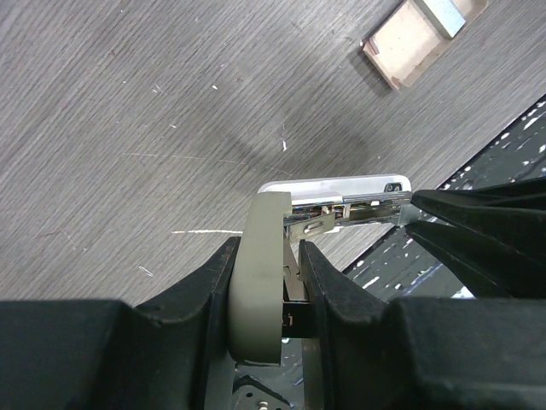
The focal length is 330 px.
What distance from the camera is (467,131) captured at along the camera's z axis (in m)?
0.25

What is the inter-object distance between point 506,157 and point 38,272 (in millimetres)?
359

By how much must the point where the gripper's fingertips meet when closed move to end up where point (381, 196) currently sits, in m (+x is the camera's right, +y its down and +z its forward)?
(0.067, -0.023, 0.049)

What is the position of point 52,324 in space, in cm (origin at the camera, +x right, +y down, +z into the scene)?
(-2.2, 1.2, 3.3)

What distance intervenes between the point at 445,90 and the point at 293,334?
0.21m

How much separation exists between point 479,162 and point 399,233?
0.08m

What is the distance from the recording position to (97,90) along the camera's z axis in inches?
7.42

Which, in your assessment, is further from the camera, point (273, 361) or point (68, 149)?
point (68, 149)

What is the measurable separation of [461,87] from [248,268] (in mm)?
216

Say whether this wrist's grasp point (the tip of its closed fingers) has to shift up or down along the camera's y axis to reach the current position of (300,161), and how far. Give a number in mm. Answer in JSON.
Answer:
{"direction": "up", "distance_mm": 48}

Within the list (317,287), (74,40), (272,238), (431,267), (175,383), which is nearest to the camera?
(175,383)

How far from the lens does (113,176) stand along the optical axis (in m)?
0.21

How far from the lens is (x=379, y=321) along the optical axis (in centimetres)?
4.2

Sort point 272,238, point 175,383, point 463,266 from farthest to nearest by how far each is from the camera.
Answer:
point 463,266, point 272,238, point 175,383

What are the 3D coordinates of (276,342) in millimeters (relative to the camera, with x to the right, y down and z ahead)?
(1, 37, 91)

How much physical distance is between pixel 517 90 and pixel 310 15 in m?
0.17

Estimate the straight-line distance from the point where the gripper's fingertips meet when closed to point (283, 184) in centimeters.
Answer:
5.2

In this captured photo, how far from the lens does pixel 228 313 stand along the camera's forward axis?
0.297 ft

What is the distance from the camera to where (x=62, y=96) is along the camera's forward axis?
186mm

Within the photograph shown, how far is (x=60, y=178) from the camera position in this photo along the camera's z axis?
0.669 feet

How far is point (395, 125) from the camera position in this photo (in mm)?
235

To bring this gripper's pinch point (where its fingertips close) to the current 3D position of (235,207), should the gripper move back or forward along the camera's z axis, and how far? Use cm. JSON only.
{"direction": "forward", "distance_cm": 8.7}

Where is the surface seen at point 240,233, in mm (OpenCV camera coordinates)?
(-24, 20, 245)

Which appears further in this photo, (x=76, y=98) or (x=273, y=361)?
(x=76, y=98)

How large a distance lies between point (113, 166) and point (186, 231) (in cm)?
6.3

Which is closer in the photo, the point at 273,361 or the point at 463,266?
the point at 273,361

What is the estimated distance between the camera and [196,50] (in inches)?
7.50
